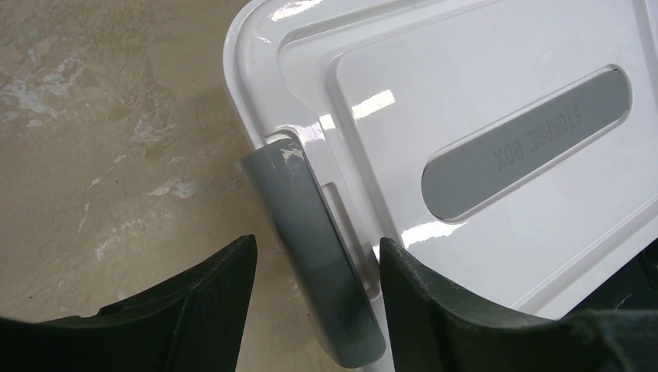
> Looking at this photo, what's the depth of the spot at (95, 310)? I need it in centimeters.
24.1 centimeters.
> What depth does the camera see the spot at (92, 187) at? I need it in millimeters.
239 millimeters.
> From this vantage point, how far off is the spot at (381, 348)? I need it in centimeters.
14.4 centimeters.
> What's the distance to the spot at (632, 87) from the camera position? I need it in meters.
0.205 meters.
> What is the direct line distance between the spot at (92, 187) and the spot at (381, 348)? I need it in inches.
8.9 inches.
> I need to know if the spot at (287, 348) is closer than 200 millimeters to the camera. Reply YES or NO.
NO.
